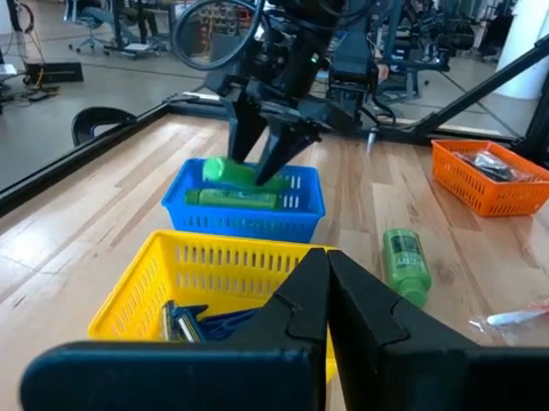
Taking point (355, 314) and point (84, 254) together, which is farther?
point (84, 254)

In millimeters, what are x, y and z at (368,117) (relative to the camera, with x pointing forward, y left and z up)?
(790, -203, 191)

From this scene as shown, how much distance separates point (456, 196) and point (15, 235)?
1.881ft

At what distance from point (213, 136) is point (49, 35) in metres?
4.968

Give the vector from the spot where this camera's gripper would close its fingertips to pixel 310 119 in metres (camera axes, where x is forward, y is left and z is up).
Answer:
(0.227, -0.018, 0.098)

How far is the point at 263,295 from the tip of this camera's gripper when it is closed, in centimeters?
22.4

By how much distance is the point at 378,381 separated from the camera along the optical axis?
2.36 inches

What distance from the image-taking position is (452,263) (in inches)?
15.83

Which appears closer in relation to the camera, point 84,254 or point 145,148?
point 84,254

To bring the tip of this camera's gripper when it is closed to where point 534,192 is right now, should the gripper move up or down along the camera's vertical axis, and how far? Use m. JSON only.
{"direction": "up", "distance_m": 0.038}

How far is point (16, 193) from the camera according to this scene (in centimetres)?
45.2

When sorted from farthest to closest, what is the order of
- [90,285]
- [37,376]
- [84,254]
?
[84,254]
[90,285]
[37,376]

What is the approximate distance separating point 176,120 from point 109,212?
38.6 cm

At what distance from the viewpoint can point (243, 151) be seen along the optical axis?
419mm

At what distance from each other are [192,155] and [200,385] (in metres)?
0.612

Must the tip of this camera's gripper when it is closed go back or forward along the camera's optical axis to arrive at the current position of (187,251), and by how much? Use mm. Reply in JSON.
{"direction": "forward", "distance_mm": 209}

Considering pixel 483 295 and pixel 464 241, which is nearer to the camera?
pixel 483 295

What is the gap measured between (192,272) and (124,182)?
10.23 inches

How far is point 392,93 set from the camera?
3.448 meters

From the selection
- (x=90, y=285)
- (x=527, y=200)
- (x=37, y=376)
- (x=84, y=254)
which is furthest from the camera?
(x=527, y=200)

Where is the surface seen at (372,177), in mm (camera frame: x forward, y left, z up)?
(598, -160, 46)

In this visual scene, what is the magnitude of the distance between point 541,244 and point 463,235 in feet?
0.323

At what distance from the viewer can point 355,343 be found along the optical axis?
72 millimetres

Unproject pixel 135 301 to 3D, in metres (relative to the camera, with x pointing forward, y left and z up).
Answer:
(0.270, 0.100, -0.070)

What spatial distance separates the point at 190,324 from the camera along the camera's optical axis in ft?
0.869

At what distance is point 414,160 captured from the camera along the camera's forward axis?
68.1cm

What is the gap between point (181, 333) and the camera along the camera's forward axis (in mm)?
266
